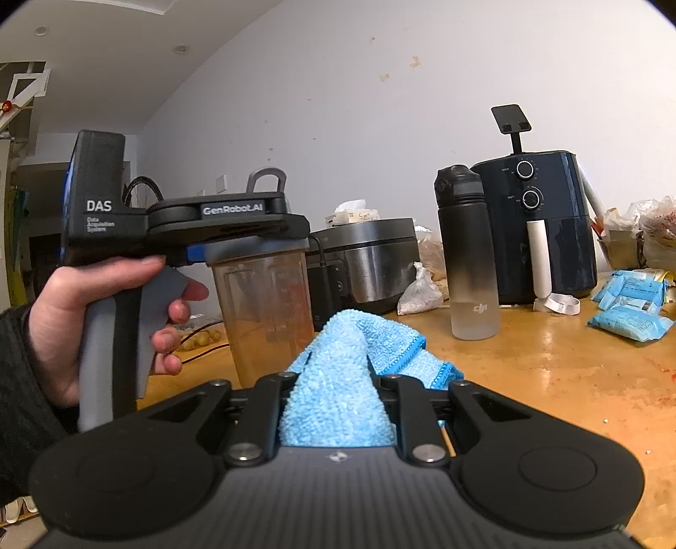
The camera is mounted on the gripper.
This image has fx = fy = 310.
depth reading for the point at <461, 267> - 41 cm
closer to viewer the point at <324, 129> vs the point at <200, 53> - the point at <324, 129>
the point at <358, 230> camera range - 64 cm
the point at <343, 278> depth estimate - 67 cm
